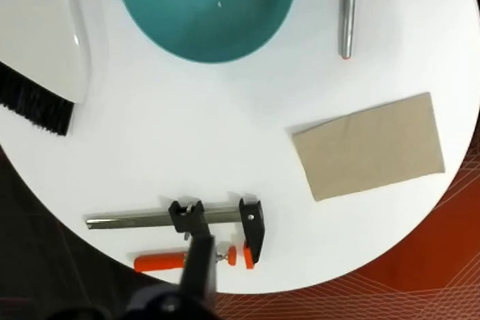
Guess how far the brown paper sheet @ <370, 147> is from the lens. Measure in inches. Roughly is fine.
24 in
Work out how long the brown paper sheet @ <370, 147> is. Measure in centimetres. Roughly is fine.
17 cm
